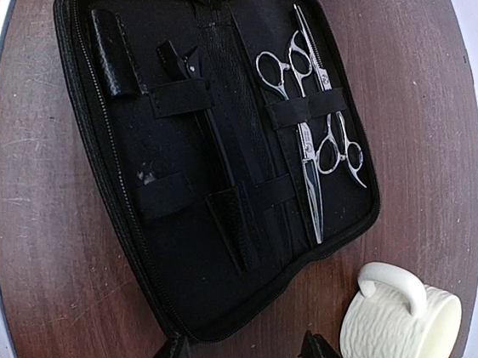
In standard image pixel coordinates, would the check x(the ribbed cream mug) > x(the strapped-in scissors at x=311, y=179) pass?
yes
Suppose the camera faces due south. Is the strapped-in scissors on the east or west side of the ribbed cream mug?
east
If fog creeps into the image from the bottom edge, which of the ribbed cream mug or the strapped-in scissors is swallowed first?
the ribbed cream mug
